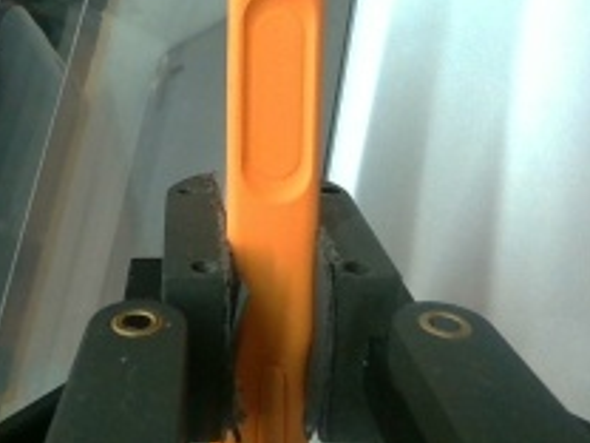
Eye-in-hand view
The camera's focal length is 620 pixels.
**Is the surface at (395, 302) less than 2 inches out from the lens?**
no

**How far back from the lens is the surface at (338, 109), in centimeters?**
Estimated at 22.7 centimeters.

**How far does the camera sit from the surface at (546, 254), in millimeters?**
158 millimeters.

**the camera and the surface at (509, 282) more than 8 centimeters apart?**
yes

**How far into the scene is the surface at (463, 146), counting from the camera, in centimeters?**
The depth is 18.3 centimeters.

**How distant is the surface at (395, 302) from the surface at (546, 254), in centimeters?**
Somewhere around 8.8 centimeters.

